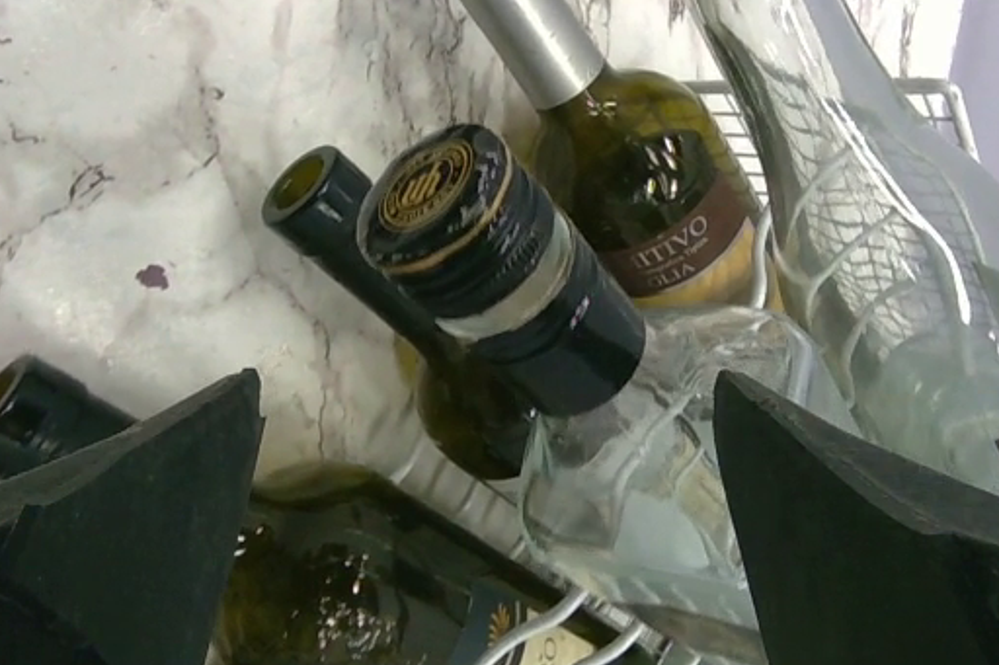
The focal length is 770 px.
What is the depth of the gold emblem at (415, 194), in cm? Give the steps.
Real size ~ 1.8 cm
Endpoints: (385, 225), (468, 142)
Apparent size = sqrt((468 - 385)**2 + (225 - 142)**2) = 117 px
Depth = focal length * real size / apparent size = 770 * 1.8 / 117 = 11.8 cm
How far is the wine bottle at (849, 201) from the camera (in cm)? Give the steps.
Real size ~ 5.3 cm
Endpoints: (775, 247), (946, 142)
Apparent size = sqrt((946 - 775)**2 + (247 - 142)**2) = 201 px
Depth = focal length * real size / apparent size = 770 * 5.3 / 201 = 20.3 cm
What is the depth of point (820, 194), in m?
0.201
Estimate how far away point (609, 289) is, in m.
0.141
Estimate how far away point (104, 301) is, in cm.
22.9
